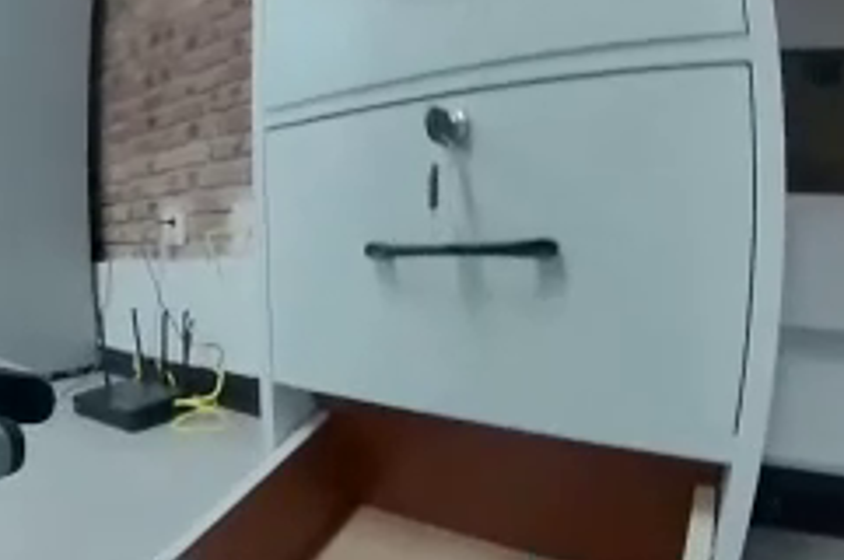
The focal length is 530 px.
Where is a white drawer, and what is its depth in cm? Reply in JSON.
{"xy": [614, 337], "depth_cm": 24.6}
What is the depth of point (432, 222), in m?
0.30
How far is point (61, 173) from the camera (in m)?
1.40
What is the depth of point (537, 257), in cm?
25.3
